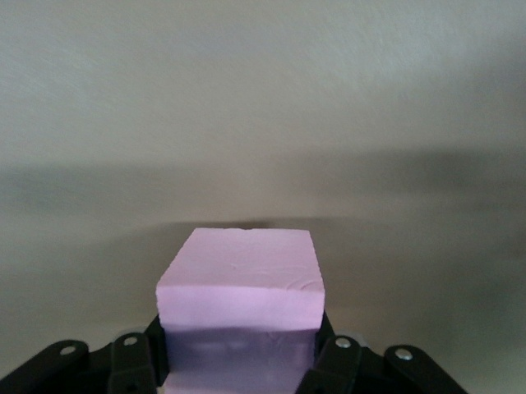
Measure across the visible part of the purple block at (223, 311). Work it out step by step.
Real size ≈ 6.1 cm
Opposite edges: (159, 311), (322, 311)
Apparent size = 322 - 159 = 163 px
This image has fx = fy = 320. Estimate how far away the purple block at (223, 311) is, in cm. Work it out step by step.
Distance = focal length · real size / apparent size = 320 · 6.1 / 163 = 12.0 cm
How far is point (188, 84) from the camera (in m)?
0.19
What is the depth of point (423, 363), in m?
0.10
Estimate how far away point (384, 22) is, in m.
0.19
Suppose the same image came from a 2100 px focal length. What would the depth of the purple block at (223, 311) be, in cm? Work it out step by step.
Distance = focal length · real size / apparent size = 2100 · 6.1 / 163 = 78.6 cm
